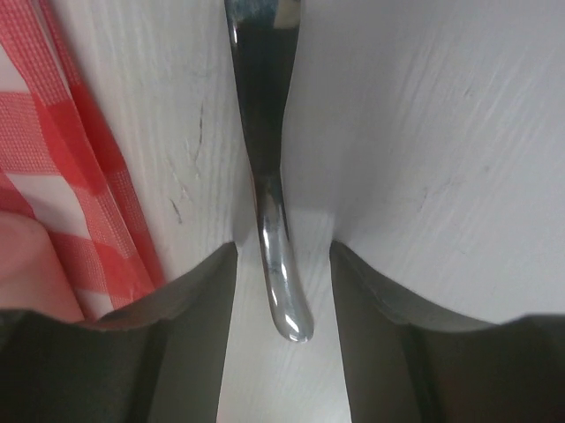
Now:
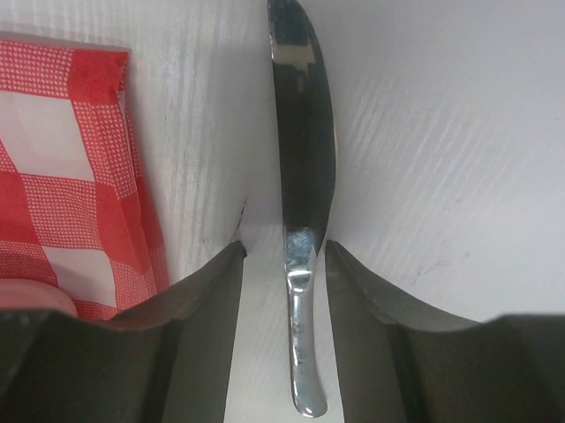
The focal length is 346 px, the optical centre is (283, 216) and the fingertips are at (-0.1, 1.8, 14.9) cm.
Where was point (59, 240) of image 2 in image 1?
[18, 165]
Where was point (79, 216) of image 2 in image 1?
[29, 137]
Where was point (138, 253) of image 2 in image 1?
[84, 170]
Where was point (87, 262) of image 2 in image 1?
[52, 189]
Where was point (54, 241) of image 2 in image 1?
[14, 168]
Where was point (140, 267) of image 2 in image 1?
[90, 187]
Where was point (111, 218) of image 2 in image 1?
[52, 133]
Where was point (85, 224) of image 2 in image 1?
[36, 146]
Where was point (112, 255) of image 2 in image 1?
[68, 178]
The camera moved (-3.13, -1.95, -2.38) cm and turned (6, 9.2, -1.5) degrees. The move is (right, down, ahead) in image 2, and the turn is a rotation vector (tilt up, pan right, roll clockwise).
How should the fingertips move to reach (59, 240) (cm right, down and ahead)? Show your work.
Same point in image 1: (18, 165)
Lens distortion: small
Corrected for the turn = (18, 165) rotated by (-6, -9.2, 1.5) degrees = (-78, 188)
Parallax in x = -78 - 59 = -137 px
Pixels from centre = -78 - 283 = -361 px
Depth = (focal length × move right - pixels from centre × move ahead) / parallax = (346 × (-3.13) - (-361) × (-2.38)) / (-137) = (-1082.98 - 859.18) / (-137) = -1942.16 / (-137) = 14.2 cm
Right of the camera = (x - centre x) × depth / focal length = (59 - 283) × 14.2 / 346 = -9.2 cm
Down from the camera = (y - centre y) × depth / focal length = (240 - 216) × 14.2 / 346 = 1.0 cm
Offset = (right, down, depth) - fingertips = (-9.2, 1.0, 14.2) - (-0.1, 1.8, 14.9) = (-9.1, -0.8, -0.7) cm
Between the fingers? no
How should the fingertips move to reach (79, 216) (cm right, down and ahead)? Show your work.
Same point in image 1: (29, 137)
Lens distortion: small
Corrected for the turn = (29, 137) rotated by (-6, -9.2, 1.5) degrees = (-60, 158)
Parallax in x = -60 - 79 = -139 px
Pixels from centre = -60 - 283 = -343 px
Depth = (focal length × move right - pixels from centre × move ahead) / parallax = (346 × (-3.13) - (-343) × (-2.38)) / (-139) = (-1082.98 - 816.34) / (-139) = -1899.32 / (-139) = 13.7 cm
Right of the camera = (x - centre x) × depth / focal length = (79 - 283) × 13.7 / 346 = -8.1 cm
Down from the camera = (y - centre y) × depth / focal length = (216 - 216) × 13.7 / 346 = 0.0 cm
Offset = (right, down, depth) - fingertips = (-8.1, 0.0, 13.7) - (-0.1, 1.8, 14.9) = (-8.0, -1.8, -1.2) cm
Between the fingers? no
